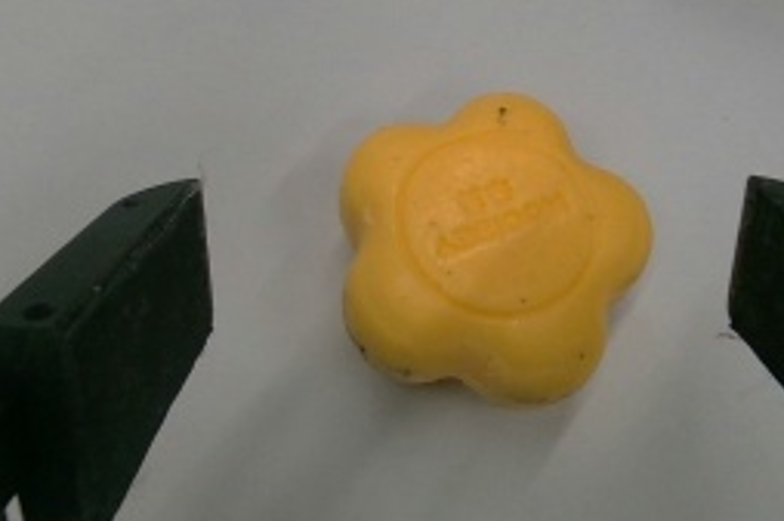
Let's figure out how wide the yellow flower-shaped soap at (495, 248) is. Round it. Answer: 0.06 meters
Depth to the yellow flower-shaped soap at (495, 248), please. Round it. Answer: 0.13 meters
